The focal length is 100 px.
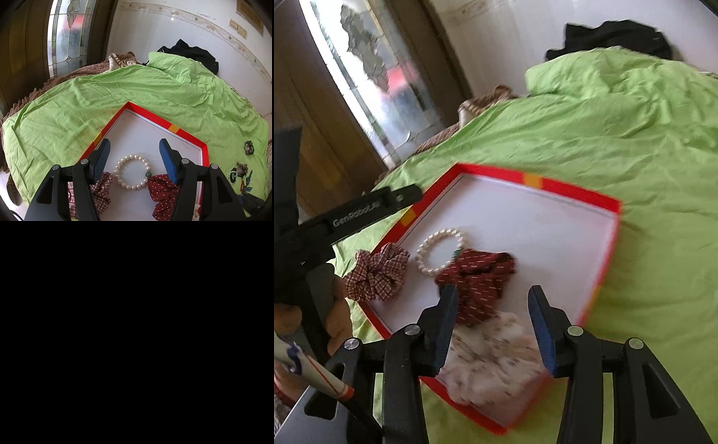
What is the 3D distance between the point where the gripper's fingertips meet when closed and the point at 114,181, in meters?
0.087

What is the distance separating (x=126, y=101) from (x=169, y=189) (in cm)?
25.9

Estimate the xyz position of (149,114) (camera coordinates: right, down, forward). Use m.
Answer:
(0.035, 0.002, 0.260)

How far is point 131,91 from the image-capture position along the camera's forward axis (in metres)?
0.373

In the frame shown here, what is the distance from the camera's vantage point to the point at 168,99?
0.392 metres

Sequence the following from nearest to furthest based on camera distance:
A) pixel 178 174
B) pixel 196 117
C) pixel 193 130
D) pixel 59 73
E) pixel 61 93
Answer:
pixel 178 174 → pixel 61 93 → pixel 193 130 → pixel 196 117 → pixel 59 73

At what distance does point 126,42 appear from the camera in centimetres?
81.4

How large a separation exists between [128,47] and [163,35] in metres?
0.349

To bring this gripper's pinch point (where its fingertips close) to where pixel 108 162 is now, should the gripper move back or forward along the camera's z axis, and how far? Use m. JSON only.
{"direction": "forward", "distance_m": 0.038}

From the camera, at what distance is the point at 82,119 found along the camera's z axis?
216 mm

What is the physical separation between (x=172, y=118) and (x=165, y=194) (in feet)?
0.794

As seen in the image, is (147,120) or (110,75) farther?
(110,75)

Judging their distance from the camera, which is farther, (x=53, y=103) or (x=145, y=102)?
(x=145, y=102)

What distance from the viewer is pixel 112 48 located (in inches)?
34.61

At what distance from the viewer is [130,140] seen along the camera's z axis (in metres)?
0.213

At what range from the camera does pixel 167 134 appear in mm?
259

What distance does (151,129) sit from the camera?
0.255 m

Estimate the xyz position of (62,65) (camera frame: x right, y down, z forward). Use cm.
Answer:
(-54.2, -36.5, 57.9)

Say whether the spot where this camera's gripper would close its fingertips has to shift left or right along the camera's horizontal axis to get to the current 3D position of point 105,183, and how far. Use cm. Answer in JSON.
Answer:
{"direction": "left", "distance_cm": 4.1}

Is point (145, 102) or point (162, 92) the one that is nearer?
point (145, 102)

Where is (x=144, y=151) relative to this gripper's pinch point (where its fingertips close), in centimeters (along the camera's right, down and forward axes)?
(1.8, 4.3, 7.3)

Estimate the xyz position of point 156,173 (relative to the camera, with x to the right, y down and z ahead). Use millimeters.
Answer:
(42, 117, 177)

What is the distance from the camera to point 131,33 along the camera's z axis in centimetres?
74.4

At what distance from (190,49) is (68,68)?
2.948 ft

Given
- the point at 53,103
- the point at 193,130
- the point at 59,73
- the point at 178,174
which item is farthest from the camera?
the point at 59,73

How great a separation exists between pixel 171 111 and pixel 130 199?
0.295m

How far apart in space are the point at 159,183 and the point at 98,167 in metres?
0.121
